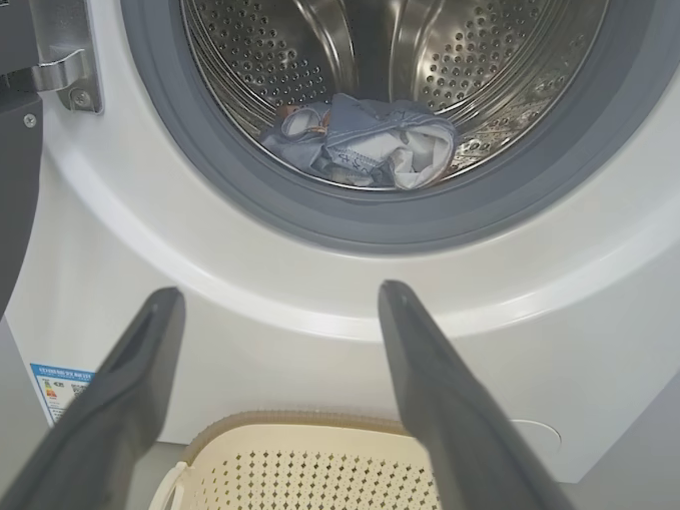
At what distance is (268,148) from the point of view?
394mm

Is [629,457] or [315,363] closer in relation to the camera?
[315,363]

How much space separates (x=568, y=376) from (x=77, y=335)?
1.342 ft

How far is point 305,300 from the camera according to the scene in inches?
15.38

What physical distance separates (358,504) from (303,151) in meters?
0.339

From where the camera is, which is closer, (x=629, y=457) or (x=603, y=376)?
(x=603, y=376)

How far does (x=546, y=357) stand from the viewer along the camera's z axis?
1.351ft

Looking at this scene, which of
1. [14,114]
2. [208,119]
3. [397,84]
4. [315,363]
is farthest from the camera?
[397,84]

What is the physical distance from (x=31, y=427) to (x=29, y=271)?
24.8 cm

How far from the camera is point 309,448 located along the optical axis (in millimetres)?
447

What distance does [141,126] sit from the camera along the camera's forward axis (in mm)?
297

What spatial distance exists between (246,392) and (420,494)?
7.33 inches

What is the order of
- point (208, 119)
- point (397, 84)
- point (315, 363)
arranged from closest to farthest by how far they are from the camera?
point (208, 119), point (315, 363), point (397, 84)

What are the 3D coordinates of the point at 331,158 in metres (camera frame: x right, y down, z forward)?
(-0.006, -0.078, 0.393)

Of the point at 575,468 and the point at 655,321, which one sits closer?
the point at 655,321

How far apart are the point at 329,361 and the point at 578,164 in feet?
0.776

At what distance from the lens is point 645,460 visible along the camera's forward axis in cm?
58.9

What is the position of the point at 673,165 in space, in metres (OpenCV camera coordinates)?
(0.212, -0.057, 0.321)

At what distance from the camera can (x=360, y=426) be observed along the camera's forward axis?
1.442 feet

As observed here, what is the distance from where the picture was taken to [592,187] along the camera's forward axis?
33.5 cm

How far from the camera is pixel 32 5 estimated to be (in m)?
0.220

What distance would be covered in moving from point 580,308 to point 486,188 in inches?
4.51

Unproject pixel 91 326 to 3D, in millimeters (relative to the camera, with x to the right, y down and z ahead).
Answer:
(-204, 60, 388)
